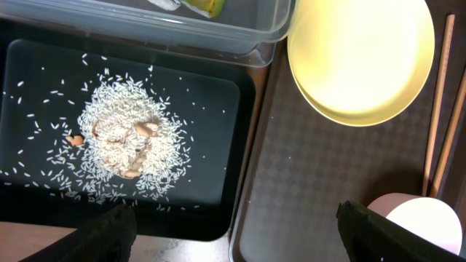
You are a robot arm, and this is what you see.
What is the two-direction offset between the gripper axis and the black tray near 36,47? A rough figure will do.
left 21 cm, up 4 cm
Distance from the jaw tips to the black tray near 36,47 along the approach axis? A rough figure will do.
about 19 cm
